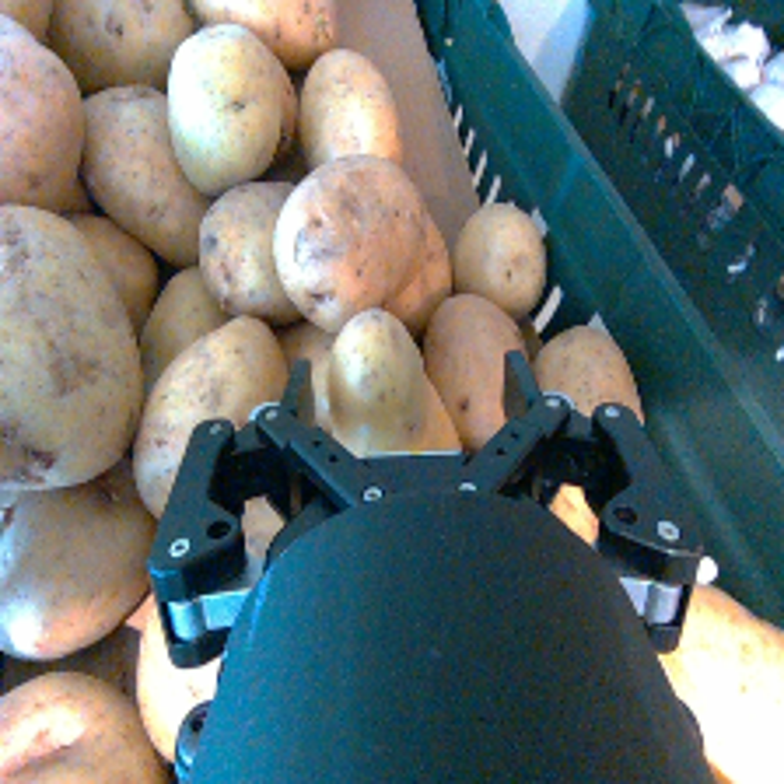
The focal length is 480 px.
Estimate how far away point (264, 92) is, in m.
0.269
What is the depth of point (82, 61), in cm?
30.4
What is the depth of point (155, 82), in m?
0.319
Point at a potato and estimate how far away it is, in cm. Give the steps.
Position in the image: (131, 169)
Edges: (95, 199), (176, 166)
Apparent span = √((176 − 95)² + (199 − 166)²) = 87 px
Actual span ≈ 5.1 cm
Depth = focal length × actual span / apparent span = 480 × 5.1 / 87 = 28.1 cm
